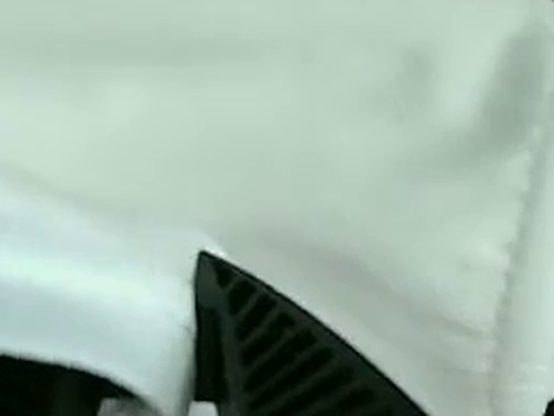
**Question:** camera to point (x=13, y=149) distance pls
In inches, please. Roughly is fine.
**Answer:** 5 inches, roughly.

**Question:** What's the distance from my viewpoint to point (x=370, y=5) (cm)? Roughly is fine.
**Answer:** It's 13 centimetres away.

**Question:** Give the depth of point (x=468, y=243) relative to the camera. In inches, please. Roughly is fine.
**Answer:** 5 inches from the camera.

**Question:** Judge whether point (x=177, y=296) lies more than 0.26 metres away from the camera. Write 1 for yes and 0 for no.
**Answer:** 0

